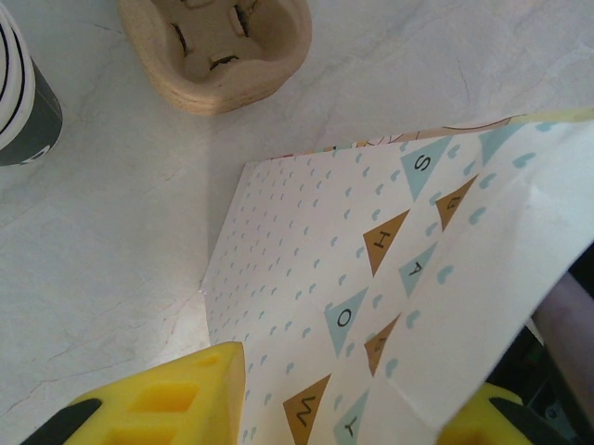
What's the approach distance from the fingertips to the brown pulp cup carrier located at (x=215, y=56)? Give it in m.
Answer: 0.205
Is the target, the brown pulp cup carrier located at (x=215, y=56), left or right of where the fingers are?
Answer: left
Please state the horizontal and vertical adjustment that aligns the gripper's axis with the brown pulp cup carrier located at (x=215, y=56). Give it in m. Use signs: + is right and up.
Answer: -0.052, 0.067
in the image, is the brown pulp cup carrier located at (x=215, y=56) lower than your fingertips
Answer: no
